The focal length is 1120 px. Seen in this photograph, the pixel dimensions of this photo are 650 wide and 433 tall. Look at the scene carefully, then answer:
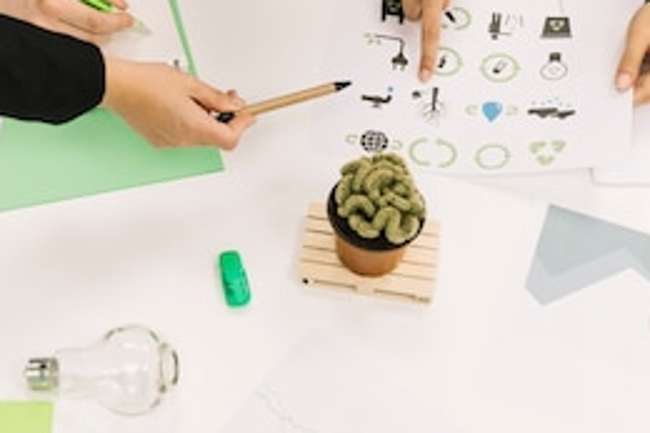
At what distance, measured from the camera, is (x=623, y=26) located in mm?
1137

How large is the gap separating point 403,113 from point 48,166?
1.09 feet

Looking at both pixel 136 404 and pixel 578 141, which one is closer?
pixel 136 404

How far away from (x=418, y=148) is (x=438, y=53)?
0.12 m

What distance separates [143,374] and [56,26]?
37 centimetres

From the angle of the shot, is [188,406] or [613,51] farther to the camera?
[613,51]

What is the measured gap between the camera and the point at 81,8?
1052 millimetres

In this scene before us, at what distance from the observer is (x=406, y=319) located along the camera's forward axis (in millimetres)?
950

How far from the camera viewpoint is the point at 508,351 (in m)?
0.94

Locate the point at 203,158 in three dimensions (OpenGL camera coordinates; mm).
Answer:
(-111, 53, -1020)

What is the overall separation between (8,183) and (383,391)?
1.24 feet

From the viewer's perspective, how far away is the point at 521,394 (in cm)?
92

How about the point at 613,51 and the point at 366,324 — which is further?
the point at 613,51

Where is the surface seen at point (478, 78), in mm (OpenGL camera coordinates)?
(146, 132, -1092)

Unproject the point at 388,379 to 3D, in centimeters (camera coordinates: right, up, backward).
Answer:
(5, -13, -92)

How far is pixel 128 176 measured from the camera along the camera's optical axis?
3.29ft

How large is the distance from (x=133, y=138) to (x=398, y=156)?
0.24m

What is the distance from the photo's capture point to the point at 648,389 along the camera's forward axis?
937 mm

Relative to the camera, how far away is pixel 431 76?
3.57 feet

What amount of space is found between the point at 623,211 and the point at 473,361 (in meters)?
0.21

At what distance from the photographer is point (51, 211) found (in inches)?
38.4
